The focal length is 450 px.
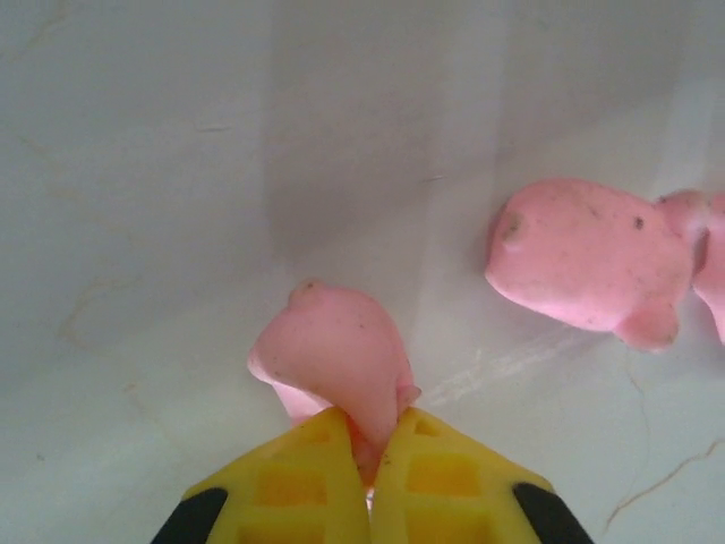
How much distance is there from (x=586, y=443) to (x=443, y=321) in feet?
0.172

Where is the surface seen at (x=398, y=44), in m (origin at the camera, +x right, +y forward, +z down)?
(0.008, 0.099, -0.051)

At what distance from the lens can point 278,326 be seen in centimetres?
9.6

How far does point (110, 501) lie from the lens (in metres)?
0.099

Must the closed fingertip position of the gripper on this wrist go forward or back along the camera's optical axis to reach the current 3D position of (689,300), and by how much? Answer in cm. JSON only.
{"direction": "forward", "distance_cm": 2.3}

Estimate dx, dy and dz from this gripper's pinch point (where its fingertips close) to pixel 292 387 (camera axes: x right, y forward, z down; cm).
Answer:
(-1.7, 0.1, -1.0)

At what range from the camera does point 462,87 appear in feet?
0.335

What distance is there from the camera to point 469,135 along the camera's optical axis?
10.4 centimetres

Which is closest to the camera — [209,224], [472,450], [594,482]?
[472,450]

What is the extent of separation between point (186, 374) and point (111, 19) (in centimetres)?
7.6

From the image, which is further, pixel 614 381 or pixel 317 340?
pixel 614 381

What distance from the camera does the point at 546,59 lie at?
4.12 inches

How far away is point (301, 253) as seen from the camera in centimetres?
10.0

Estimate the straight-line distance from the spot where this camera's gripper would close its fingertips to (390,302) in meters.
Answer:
0.030

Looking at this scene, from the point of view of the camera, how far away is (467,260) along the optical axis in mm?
106

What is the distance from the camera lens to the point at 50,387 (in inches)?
3.72

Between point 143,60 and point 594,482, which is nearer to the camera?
point 143,60

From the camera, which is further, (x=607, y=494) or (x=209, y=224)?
(x=607, y=494)

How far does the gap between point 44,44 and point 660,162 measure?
142 millimetres

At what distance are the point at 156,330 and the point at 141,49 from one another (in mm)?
59

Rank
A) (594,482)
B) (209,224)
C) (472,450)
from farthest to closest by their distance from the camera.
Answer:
(594,482) > (209,224) > (472,450)

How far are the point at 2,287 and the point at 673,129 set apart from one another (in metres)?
0.159

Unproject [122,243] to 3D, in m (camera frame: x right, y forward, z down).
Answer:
(-0.051, 0.094, -0.006)

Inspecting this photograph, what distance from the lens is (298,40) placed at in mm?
96

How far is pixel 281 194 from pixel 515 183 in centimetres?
5.5

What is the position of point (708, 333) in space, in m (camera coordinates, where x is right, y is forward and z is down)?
(0.093, 0.118, 0.017)

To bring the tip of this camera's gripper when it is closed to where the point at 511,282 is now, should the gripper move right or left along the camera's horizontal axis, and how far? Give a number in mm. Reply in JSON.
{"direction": "right", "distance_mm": 29}
